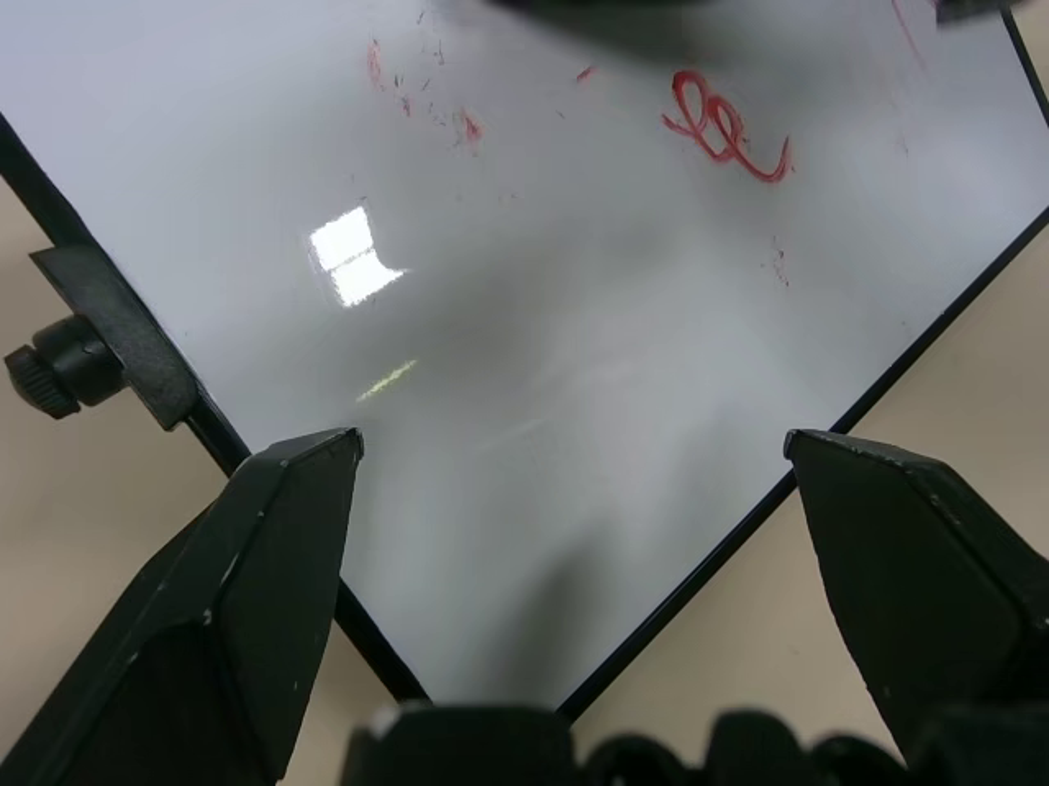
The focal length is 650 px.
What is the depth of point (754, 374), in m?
0.158
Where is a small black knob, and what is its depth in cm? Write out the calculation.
Location: (71, 369)
Endpoints: (39, 333), (87, 405)
Size in pixels = √((87 − 39)² + (405 − 333)²) = 87 px
Physical size ≈ 1.2 cm
Depth = focal length × physical size / size in pixels = 650 × 1.2 / 87 = 9.0 cm
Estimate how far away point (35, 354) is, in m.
0.092
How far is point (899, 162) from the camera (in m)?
0.187
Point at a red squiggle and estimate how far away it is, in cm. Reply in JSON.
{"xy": [715, 107], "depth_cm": 16.1}
